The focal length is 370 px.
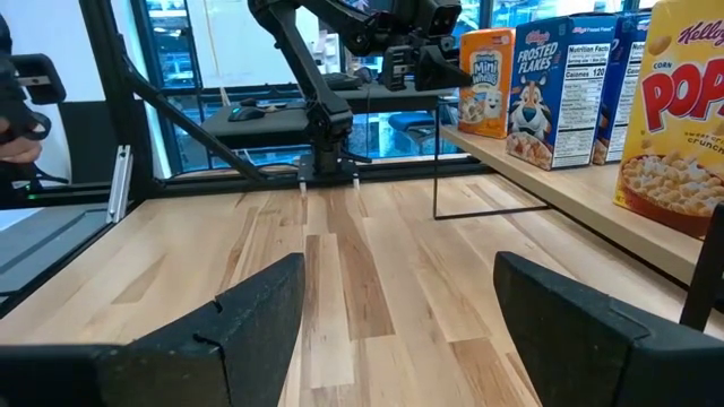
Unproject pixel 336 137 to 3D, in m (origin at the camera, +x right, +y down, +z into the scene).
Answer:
(-0.064, -0.133, 0.727)

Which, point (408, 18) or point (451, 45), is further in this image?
point (408, 18)

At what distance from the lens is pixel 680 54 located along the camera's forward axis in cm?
19.1

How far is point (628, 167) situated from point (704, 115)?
5.2cm

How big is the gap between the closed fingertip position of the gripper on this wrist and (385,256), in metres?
0.379

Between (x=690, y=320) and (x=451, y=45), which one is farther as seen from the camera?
(x=451, y=45)

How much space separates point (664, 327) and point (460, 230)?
49.7 cm

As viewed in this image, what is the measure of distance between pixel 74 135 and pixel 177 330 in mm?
3816

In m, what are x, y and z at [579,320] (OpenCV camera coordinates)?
(0.040, 0.022, 0.069)

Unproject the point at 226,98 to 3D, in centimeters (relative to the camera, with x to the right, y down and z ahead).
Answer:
(-116.2, -86.1, 298.1)

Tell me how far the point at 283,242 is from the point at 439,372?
302 millimetres

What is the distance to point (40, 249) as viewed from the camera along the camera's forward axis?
0.532 m

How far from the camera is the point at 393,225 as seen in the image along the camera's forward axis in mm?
570

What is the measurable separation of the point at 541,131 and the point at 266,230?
0.413 metres

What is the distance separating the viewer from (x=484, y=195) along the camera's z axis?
685mm

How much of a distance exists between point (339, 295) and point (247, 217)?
0.931ft

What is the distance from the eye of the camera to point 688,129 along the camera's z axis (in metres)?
0.190

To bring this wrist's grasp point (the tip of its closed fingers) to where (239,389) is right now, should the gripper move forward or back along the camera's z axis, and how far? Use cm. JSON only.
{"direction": "back", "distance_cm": 4.3}

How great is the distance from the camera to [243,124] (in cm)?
113.4

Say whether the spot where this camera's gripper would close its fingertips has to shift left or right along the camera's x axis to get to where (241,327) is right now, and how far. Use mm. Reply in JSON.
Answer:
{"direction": "left", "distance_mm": 34}

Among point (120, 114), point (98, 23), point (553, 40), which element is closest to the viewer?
point (553, 40)

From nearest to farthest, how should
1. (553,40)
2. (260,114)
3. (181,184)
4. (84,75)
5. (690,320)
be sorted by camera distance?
(690,320) → (553,40) → (181,184) → (260,114) → (84,75)

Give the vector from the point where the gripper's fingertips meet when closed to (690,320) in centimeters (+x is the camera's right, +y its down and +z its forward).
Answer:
(14.4, 3.7, 6.5)

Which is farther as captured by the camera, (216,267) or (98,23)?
(98,23)

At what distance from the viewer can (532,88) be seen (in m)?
0.324

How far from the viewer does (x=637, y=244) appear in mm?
204

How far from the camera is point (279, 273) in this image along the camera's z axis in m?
0.090
